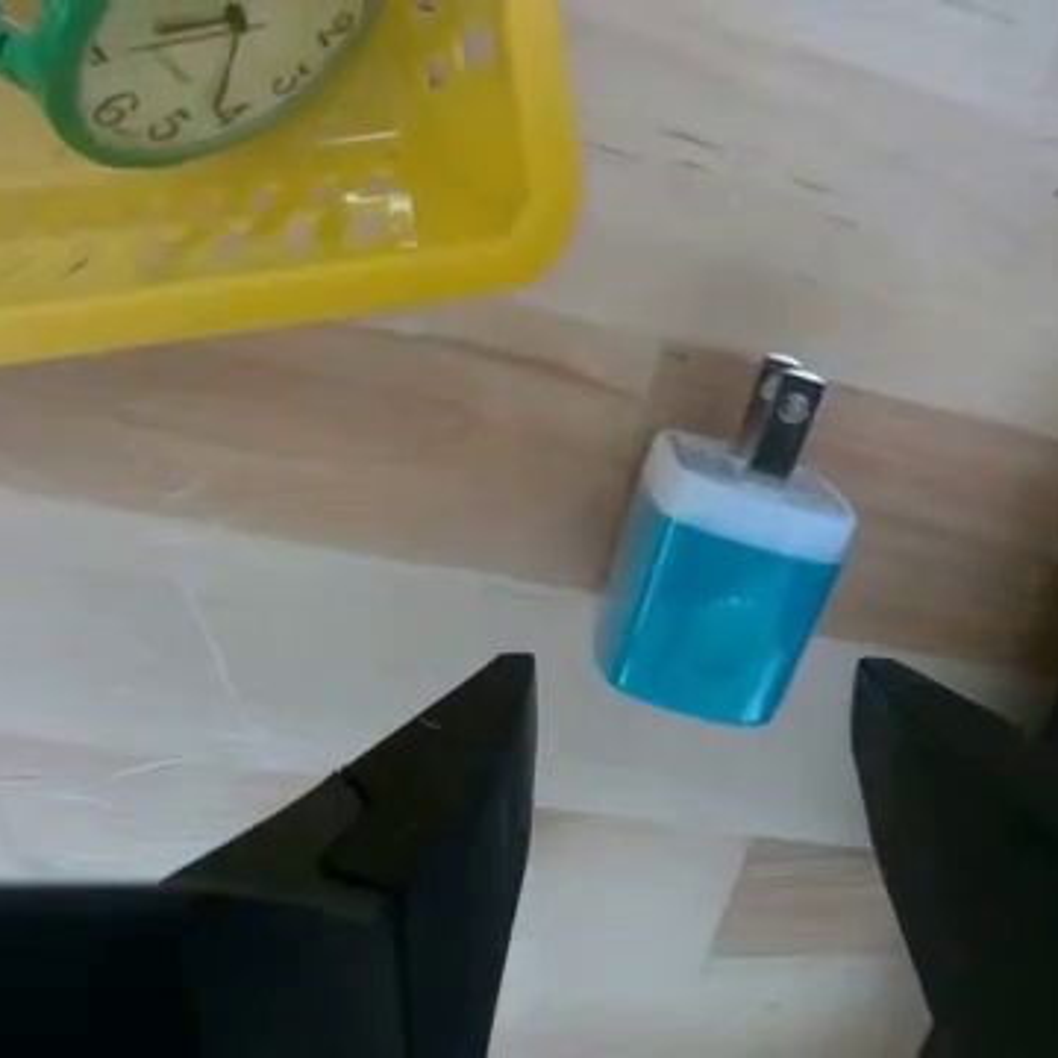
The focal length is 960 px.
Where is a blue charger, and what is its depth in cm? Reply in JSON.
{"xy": [739, 527], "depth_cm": 12.4}
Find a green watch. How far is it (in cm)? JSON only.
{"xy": [166, 77], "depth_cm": 10.0}
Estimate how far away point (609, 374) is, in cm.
14.5
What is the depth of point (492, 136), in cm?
8.7
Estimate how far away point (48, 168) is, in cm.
12.6
